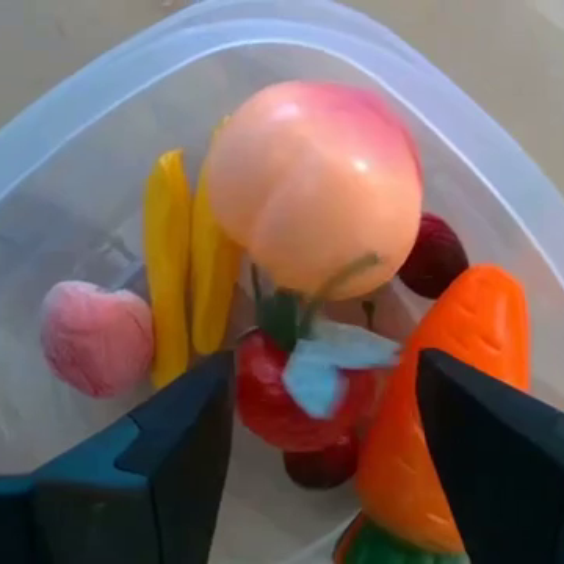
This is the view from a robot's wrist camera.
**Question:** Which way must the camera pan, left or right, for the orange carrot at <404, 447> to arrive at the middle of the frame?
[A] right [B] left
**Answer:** [A] right

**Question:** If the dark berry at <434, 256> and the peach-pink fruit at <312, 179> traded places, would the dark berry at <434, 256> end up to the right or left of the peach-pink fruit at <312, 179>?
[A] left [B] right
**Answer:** [A] left

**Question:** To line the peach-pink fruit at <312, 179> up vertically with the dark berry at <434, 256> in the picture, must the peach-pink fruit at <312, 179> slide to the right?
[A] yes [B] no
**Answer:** [A] yes

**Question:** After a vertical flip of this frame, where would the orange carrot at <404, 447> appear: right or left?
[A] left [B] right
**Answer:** [B] right

